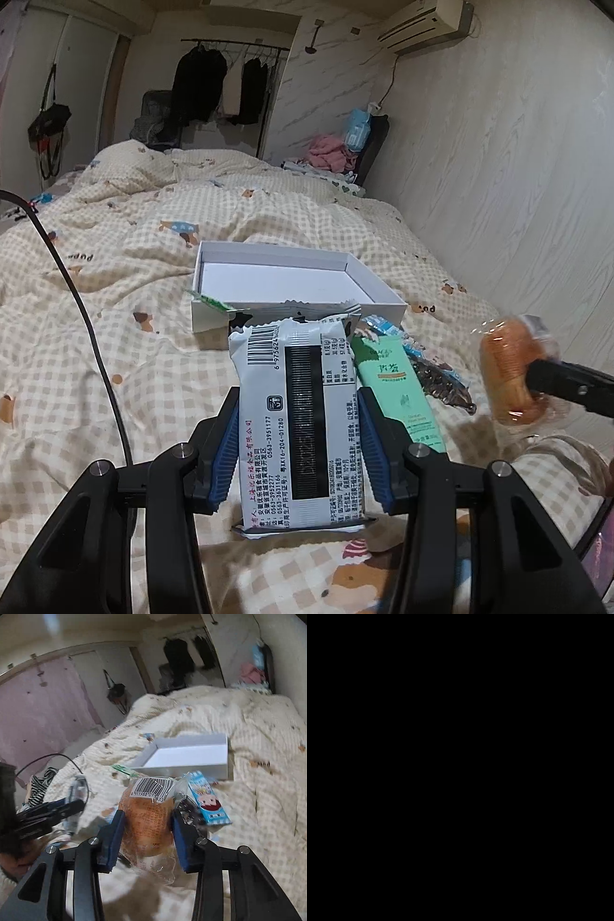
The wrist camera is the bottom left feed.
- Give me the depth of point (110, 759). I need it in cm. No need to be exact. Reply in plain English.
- Measured from the camera, point (110, 759) is 53 cm away.
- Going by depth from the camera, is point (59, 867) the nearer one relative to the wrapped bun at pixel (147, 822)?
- yes
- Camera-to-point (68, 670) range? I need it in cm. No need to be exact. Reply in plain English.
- Point (68, 670) lies at roughly 132 cm from the camera.
